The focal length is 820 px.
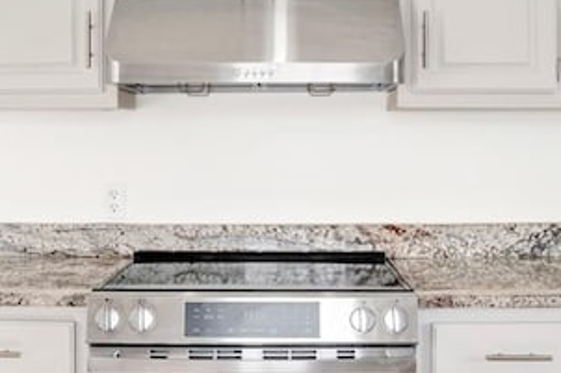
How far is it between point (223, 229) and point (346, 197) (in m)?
0.41

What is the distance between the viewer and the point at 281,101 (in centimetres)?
264

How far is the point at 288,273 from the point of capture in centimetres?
243

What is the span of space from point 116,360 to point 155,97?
94cm

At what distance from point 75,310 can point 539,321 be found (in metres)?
1.17

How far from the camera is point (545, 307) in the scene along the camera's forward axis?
208cm

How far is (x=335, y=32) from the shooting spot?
222cm

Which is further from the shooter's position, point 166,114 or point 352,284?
point 166,114

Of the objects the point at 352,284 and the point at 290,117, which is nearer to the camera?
the point at 352,284

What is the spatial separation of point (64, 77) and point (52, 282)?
59 centimetres

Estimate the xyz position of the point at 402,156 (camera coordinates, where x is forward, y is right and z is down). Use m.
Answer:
(2.65, 0.39, -0.10)

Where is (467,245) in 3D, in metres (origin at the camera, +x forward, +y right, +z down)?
(2.63, 0.60, 0.19)

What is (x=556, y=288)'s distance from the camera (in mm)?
2128

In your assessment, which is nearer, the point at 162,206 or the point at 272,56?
the point at 272,56

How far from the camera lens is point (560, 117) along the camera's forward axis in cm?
264

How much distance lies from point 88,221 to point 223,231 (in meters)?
0.45

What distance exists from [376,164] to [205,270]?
65 centimetres

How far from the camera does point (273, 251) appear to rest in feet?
8.59

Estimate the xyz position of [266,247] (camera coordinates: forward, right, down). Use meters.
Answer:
(2.63, -0.04, 0.19)

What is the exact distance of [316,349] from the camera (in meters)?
2.04

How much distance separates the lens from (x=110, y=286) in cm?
211
